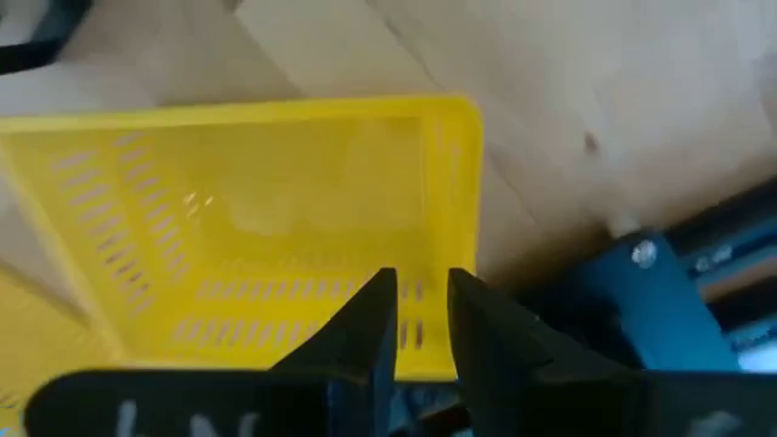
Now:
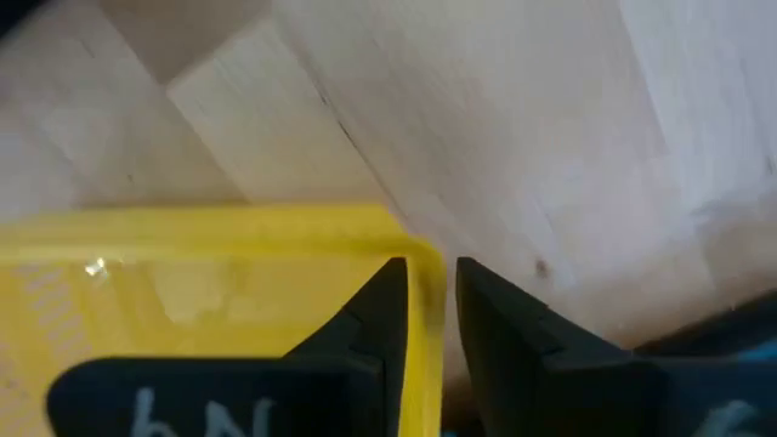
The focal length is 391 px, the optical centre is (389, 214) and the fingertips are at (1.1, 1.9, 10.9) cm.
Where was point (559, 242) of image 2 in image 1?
[607, 116]
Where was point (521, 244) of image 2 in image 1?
[571, 121]
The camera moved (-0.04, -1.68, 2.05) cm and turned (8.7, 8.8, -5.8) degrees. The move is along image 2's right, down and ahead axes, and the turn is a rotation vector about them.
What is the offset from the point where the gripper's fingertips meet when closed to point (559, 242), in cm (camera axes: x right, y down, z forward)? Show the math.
Same point in image 1: (607, 116)
Lens distortion: small
With the camera's turn undone = (607, 116) rotated by (-8.7, -8.8, 5.8) degrees = (535, 199)
Disparity in y = 199 - 242 = -43 px
Pixels from centre = 199 - 214 = -15 px
Depth = (focal length * move down - pixels from centre * move ahead) / disparity = (391 * (-1.68) - (-15) * 2.05) / (-43) = (-656.88 - (-30.75)) / (-43) = -626.13 / (-43) = 14.6 cm
Right of the camera = (x - centre x) * depth / focal length = (559 - 389) * 14.6 / 391 = 6.3 cm
Down from the camera = (y - centre y) * depth / focal length = (242 - 214) * 14.6 / 391 = 1.0 cm
Offset = (right, down, depth) - fingertips = (6.3, 1.0, 14.6) - (1.1, 1.9, 10.9) = (5.2, -0.9, 3.7) cm
If I closed now, would that point be between the fingertips? no
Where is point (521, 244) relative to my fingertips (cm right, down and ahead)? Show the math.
Same point in image 1: (571, 121)
Lens distortion: small
With the camera's turn undone = (571, 121) rotated by (-8.7, -8.8, 5.8) degrees = (504, 200)
Disparity in y = 200 - 244 = -44 px
Pixels from centre = 200 - 214 = -14 px
Depth = (focal length * move down - pixels from centre * move ahead) / disparity = (391 * (-1.68) - (-14) * 2.05) / (-44) = (-656.88 - (-28.7)) / (-44) = -628.18 / (-44) = 14.3 cm
Right of the camera = (x - centre x) * depth / focal length = (521 - 389) * 14.3 / 391 = 4.8 cm
Down from the camera = (y - centre y) * depth / focal length = (244 - 214) * 14.3 / 391 = 1.1 cm
Offset = (right, down, depth) - fingertips = (4.8, 1.1, 14.3) - (1.1, 1.9, 10.9) = (3.7, -0.8, 3.4) cm
If I closed now, would that point be between the fingertips? no
